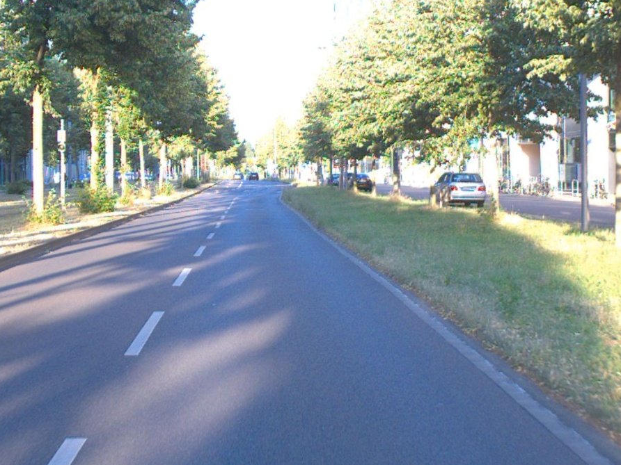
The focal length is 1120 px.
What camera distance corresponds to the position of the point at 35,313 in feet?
40.1

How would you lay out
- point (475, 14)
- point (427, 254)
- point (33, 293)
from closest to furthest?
1. point (33, 293)
2. point (427, 254)
3. point (475, 14)

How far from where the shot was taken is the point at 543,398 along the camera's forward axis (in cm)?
784

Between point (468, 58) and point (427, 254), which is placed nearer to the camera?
point (427, 254)

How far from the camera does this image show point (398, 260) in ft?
58.0

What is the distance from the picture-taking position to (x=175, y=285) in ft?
49.9

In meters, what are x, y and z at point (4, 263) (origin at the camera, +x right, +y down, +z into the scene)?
(-4.95, 0.48, 18.11)

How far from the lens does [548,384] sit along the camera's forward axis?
26.8 ft

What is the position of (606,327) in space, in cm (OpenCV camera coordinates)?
(266, 81, 1024)

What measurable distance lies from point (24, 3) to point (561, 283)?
674 inches

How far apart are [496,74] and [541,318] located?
832 inches

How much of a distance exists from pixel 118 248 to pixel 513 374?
15226 mm

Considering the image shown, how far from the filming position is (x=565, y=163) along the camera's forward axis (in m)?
70.5

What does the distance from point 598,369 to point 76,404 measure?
373 cm

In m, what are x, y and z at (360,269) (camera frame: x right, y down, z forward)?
(0.79, 0.55, 17.93)

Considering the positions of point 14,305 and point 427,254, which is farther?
point 427,254

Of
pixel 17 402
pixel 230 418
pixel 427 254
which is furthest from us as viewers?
pixel 427 254

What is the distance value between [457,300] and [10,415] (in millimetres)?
6334

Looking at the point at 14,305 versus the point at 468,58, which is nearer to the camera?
the point at 14,305

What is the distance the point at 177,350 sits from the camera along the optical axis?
954 cm

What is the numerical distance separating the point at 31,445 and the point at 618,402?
3599 mm

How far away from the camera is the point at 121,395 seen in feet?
25.3

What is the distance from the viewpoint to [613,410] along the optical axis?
694 centimetres
